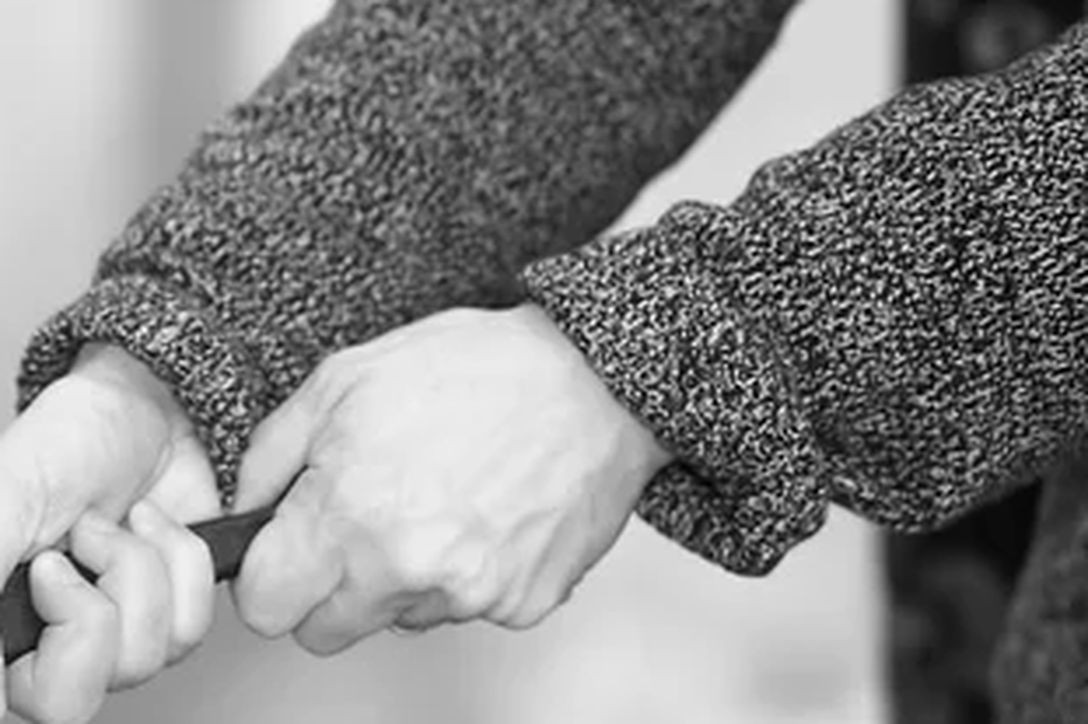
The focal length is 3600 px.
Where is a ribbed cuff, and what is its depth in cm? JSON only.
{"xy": [694, 393], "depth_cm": 100.0}
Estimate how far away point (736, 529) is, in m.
1.03
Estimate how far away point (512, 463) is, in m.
1.03
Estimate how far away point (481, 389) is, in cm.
102.9
